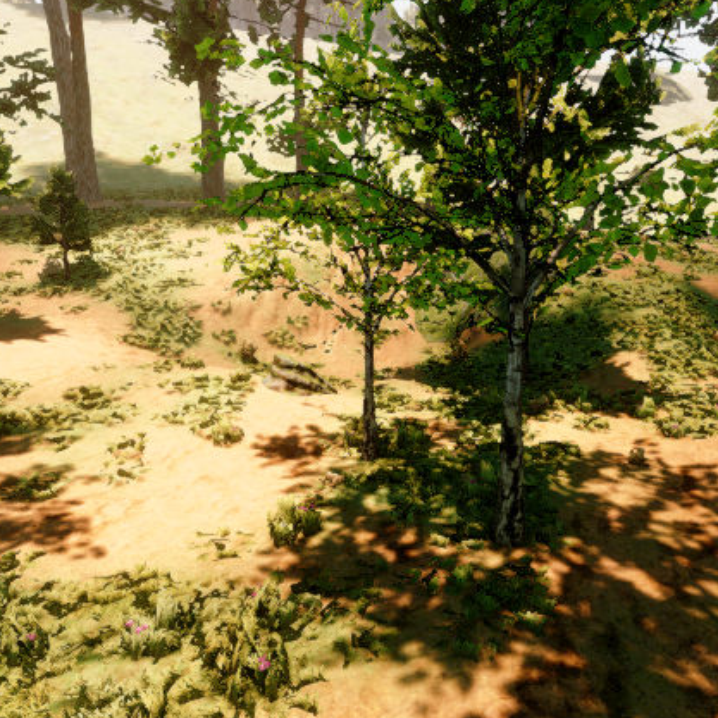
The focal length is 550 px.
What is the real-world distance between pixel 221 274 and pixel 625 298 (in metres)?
13.8

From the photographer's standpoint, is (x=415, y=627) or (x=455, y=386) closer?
(x=415, y=627)

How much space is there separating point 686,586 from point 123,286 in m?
18.1

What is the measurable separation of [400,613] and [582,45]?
585 centimetres

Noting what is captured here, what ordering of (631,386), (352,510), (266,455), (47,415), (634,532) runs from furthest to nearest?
(631,386) > (47,415) > (266,455) > (352,510) > (634,532)

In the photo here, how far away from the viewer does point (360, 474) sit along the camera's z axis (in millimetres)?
9340

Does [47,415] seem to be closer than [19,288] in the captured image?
Yes

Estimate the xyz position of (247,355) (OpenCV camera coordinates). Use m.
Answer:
(-3.29, -0.18, 17.41)

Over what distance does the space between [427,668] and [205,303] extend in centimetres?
1493

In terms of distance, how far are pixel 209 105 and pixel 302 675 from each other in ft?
17.8

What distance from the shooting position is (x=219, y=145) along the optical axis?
572 centimetres

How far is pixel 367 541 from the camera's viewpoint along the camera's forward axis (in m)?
7.51

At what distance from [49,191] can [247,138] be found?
1391 inches

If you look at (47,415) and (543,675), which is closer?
(543,675)

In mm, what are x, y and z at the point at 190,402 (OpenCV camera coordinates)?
(-3342, 820, 11857)

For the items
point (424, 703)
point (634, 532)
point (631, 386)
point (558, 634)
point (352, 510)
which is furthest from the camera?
point (631, 386)

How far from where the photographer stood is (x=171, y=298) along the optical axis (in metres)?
18.5

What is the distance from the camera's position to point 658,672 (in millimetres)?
4996

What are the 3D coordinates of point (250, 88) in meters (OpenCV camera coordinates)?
(-11.82, -30.39, 61.58)

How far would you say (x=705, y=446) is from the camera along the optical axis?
959 centimetres

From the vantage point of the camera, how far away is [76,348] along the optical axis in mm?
14972

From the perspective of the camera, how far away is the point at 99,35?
7166cm

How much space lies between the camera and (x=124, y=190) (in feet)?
117
